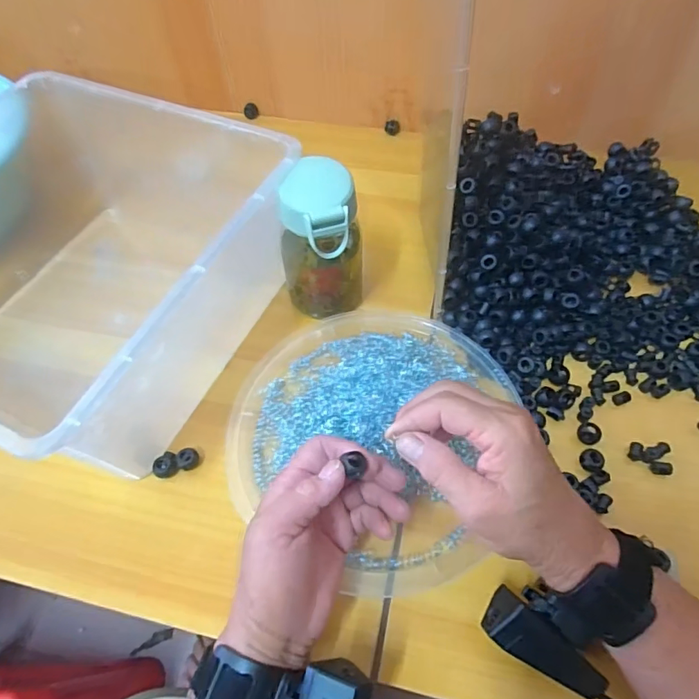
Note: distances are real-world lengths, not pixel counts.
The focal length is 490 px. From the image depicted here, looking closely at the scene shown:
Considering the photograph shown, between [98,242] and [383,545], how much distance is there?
45.0 cm

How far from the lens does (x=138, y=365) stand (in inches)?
12.10

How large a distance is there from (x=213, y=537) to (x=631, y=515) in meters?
0.317

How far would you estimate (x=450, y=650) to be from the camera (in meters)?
0.325

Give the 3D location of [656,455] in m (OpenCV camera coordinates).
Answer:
(0.243, 0.083, 0.386)

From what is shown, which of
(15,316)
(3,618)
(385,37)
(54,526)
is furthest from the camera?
(3,618)

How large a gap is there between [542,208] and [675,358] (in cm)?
18.3

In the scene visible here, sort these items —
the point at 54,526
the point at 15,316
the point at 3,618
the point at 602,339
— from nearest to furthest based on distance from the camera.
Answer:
the point at 54,526
the point at 602,339
the point at 15,316
the point at 3,618

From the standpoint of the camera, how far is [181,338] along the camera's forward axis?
0.355 meters

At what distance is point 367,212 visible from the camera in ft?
1.783

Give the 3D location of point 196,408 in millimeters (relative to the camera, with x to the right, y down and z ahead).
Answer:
(-134, 52, 426)

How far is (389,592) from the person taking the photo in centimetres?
34.8

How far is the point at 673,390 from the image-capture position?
0.424 metres

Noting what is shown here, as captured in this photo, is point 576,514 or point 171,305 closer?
point 576,514

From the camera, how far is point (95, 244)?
55.0 centimetres

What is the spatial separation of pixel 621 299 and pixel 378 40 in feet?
1.299

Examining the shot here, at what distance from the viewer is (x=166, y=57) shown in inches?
24.92

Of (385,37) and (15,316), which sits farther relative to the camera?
(385,37)

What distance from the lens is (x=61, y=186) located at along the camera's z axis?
541 millimetres

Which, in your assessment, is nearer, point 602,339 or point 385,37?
point 602,339

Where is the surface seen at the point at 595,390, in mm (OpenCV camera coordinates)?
(213, 36, 422)

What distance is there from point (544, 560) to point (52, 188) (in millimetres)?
589

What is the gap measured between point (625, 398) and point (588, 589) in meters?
0.205
